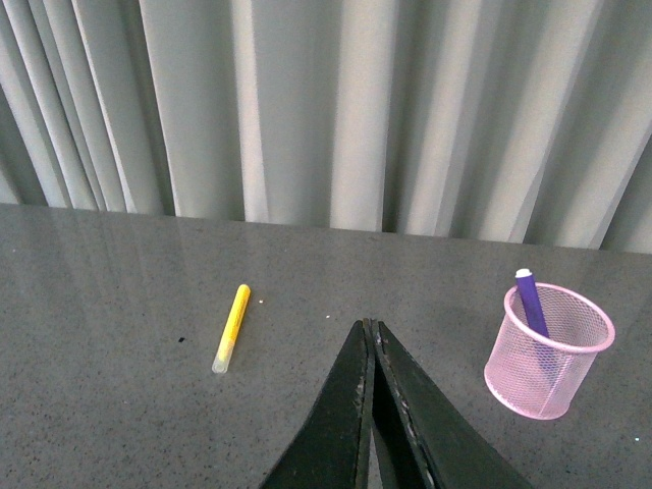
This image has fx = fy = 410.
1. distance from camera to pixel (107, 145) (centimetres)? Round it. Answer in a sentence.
From the lens, pixel (107, 145) is about 62cm away.
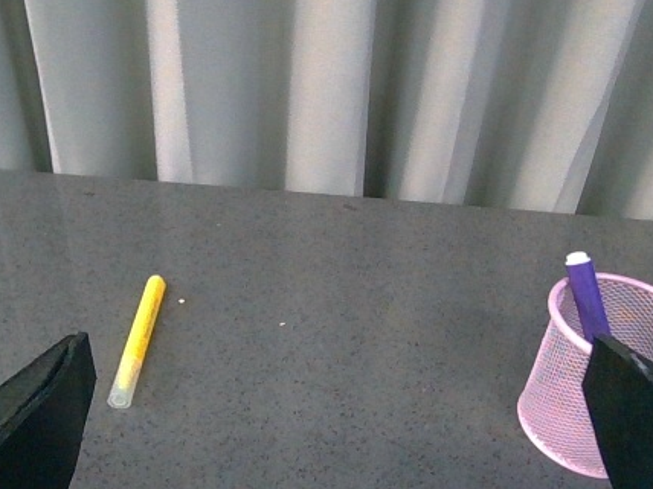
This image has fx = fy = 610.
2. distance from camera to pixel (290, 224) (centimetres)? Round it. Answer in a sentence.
From the lens, pixel (290, 224) is about 62cm away.
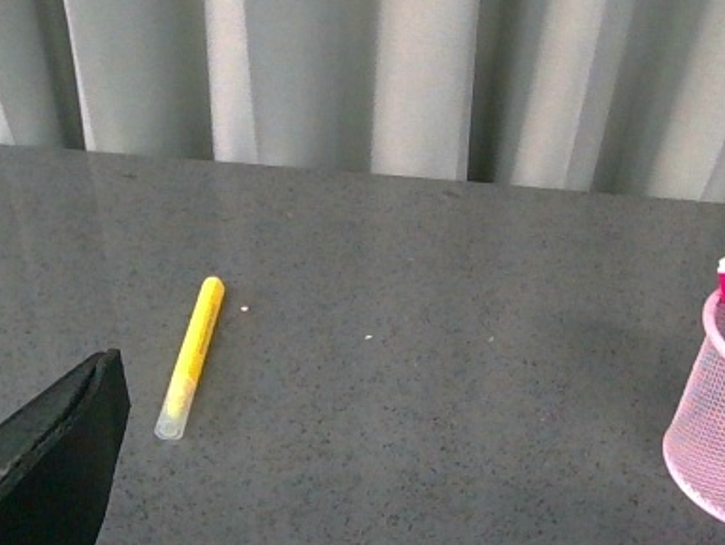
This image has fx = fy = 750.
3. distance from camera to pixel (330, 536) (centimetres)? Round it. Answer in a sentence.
From the lens, pixel (330, 536) is about 37cm away.
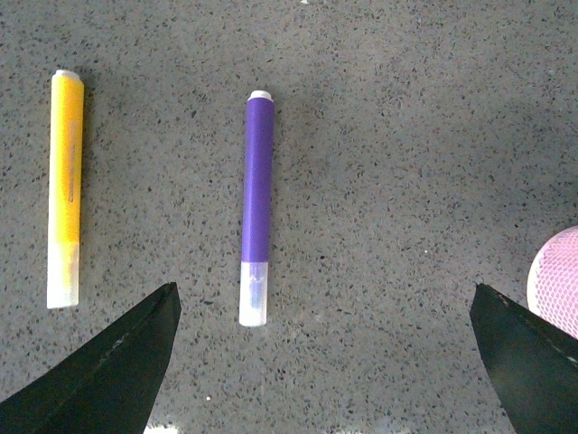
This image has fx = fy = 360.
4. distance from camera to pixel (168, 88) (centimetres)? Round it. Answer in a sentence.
From the lens, pixel (168, 88) is about 21cm away.
